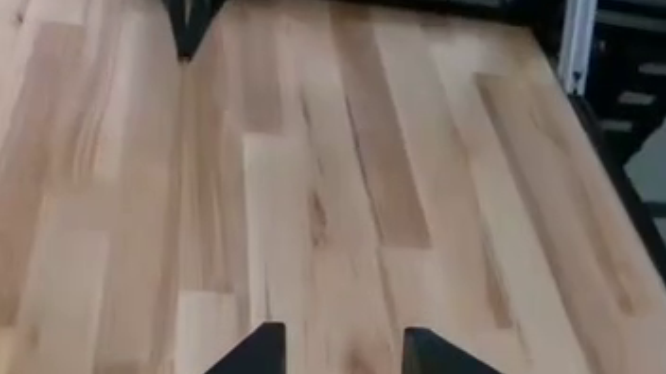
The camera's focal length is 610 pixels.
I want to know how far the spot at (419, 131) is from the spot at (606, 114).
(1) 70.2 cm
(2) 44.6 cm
2

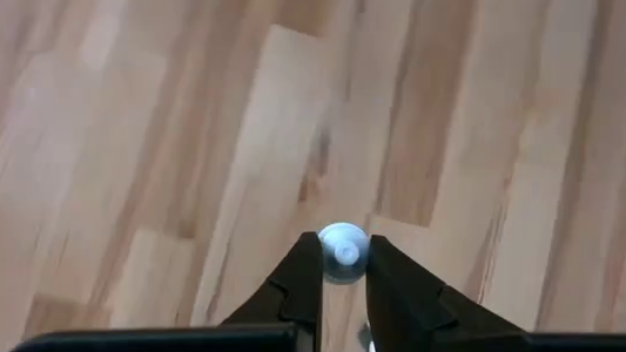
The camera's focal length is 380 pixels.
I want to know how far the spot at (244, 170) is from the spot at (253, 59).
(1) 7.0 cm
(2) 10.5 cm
1

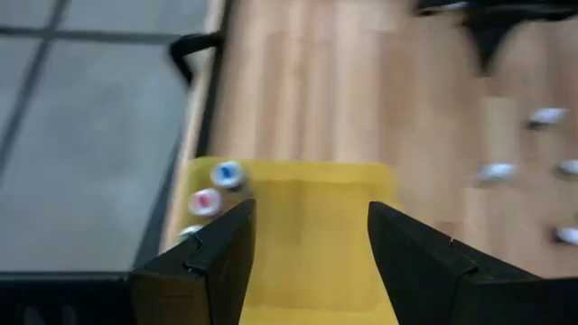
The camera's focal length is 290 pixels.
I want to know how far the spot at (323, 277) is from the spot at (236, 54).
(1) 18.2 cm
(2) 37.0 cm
2

